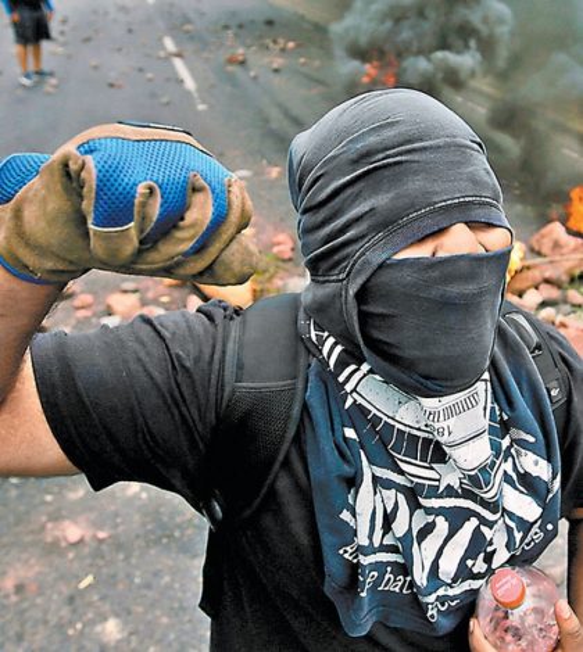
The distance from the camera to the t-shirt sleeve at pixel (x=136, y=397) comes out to 1.112 metres.
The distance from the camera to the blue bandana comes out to 1.148 metres.
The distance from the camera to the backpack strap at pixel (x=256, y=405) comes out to 1.110 metres.
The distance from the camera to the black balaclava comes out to 1.053 metres.
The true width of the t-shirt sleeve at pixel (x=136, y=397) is 0.166 metres.
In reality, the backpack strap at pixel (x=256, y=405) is 0.075 metres wide.
